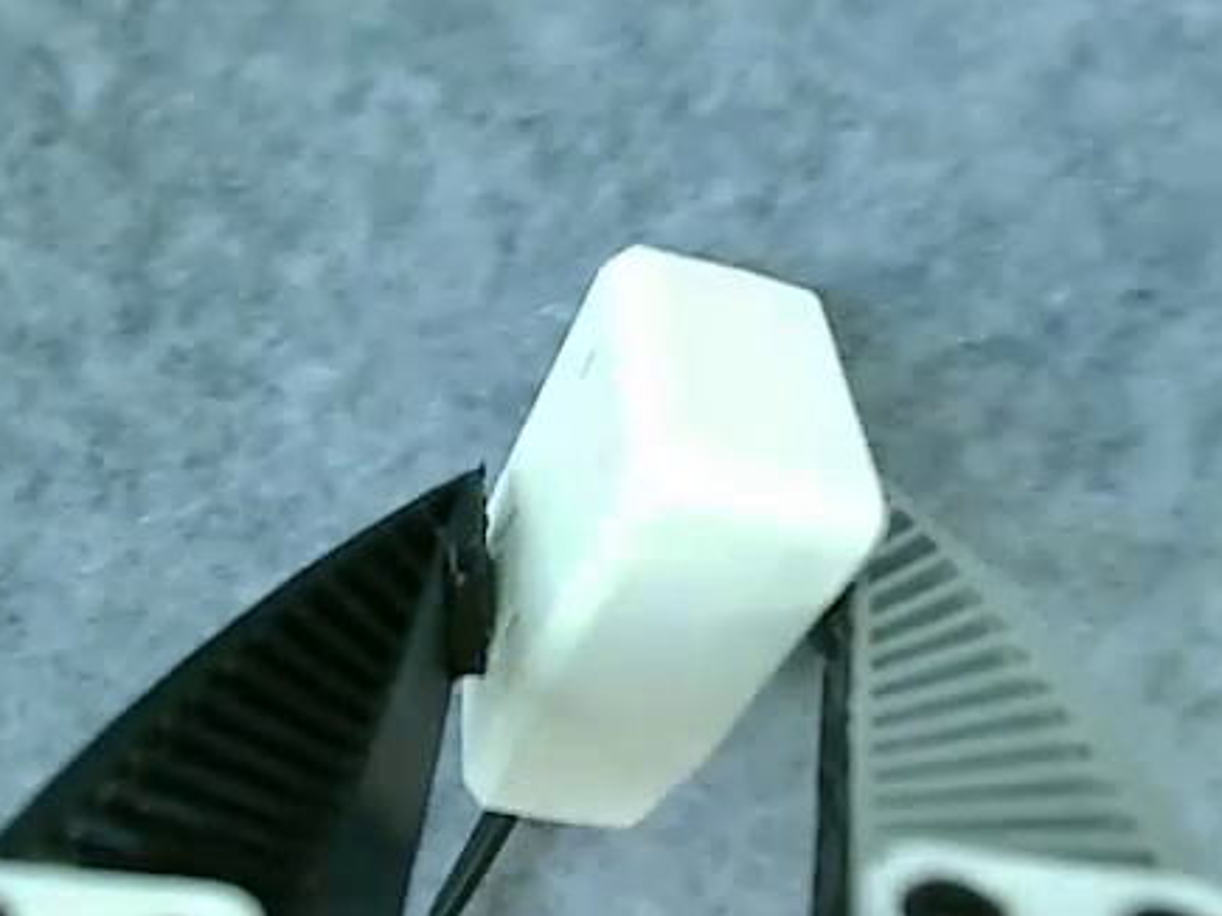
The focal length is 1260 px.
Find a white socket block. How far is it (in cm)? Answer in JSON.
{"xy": [686, 501], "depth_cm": 9.5}
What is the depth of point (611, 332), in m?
0.106
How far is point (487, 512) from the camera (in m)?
0.129
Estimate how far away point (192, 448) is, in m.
0.129
